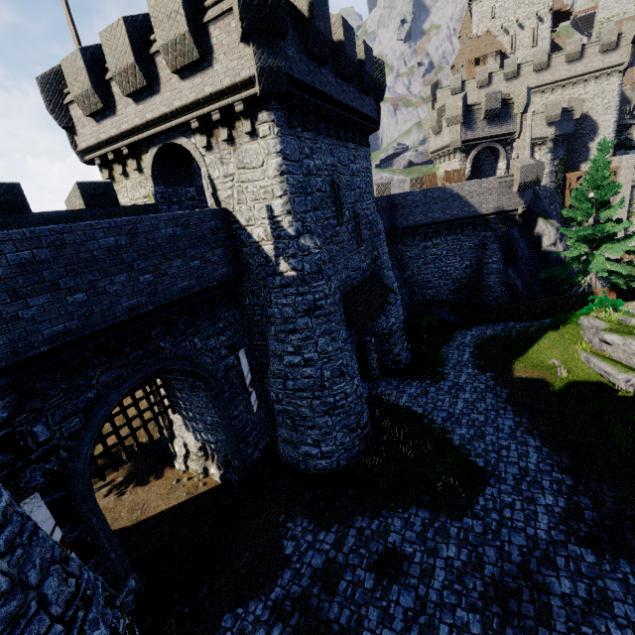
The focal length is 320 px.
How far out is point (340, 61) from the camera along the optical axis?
12.4 metres

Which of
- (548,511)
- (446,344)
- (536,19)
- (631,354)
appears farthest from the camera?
(536,19)

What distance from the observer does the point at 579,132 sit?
38031 millimetres

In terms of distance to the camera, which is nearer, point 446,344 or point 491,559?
point 491,559

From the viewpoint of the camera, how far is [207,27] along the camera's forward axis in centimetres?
942

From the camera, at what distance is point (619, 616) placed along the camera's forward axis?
7555 millimetres

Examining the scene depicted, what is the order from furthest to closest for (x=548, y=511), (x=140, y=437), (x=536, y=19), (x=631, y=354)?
(x=536, y=19) → (x=140, y=437) → (x=631, y=354) → (x=548, y=511)

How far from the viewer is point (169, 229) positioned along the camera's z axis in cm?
986

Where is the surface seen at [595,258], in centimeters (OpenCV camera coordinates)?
(1850, -393, 2111)

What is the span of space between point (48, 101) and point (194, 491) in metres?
17.4

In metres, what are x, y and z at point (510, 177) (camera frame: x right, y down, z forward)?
(14.69, -10.69, 24.17)

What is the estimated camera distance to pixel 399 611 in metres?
8.50

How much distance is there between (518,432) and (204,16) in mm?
18689

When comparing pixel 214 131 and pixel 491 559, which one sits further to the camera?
pixel 214 131

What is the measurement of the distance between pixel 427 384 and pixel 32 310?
17.2 meters

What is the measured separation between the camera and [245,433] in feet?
45.6

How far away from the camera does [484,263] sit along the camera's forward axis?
26203 millimetres

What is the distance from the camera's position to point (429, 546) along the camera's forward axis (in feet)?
32.6

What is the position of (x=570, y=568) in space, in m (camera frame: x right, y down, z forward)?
(6.95, 6.89, 8.73)

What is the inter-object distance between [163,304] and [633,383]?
19473 millimetres

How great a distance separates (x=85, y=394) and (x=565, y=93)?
53784mm

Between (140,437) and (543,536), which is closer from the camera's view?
(543,536)

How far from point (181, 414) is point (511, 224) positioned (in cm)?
2730
